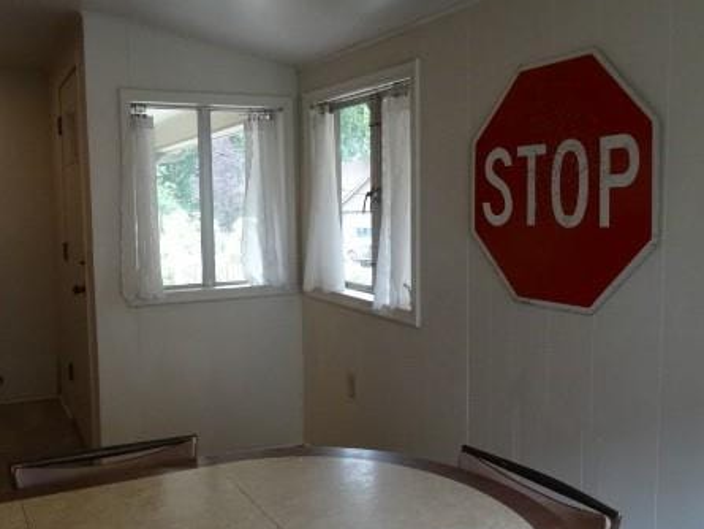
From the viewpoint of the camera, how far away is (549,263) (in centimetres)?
241

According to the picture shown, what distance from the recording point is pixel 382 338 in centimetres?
342

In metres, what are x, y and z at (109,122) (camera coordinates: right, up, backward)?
(-1.16, 0.68, -3.56)

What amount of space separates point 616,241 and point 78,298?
119 inches

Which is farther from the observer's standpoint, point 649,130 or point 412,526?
point 649,130

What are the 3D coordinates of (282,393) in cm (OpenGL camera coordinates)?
(-39, -72, -419)

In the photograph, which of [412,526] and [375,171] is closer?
[412,526]

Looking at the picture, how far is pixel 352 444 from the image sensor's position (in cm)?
371

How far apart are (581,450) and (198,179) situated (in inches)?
94.5

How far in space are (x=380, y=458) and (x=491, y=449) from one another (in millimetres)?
981

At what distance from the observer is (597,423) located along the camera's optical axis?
2.27 m

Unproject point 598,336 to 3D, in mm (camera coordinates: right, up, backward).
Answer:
(719, -210, -2257)

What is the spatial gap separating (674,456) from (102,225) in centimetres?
267

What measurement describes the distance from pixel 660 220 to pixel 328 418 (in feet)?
7.68

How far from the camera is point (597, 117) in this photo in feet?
7.25

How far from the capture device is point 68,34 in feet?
12.5

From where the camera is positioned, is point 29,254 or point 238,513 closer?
point 238,513

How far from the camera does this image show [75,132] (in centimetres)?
396

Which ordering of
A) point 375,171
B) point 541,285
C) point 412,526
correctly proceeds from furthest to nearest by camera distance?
1. point 375,171
2. point 541,285
3. point 412,526

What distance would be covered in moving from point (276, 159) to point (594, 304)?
2.17 meters

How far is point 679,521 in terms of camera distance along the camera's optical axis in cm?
203

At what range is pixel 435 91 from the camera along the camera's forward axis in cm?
293

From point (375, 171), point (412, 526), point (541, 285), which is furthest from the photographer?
point (375, 171)
